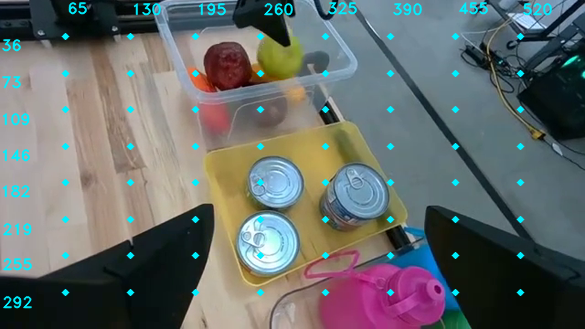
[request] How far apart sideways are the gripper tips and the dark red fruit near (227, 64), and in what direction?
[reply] Left 11.1 centimeters
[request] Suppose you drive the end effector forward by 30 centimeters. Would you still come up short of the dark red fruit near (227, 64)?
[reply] Yes
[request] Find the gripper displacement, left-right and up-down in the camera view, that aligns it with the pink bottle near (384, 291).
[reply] Right 7.6 centimeters; down 15.6 centimeters
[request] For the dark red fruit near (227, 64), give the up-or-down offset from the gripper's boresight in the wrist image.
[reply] Up 4.1 centimeters
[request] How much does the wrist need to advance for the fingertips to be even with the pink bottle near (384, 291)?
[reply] Around 12.4 centimeters
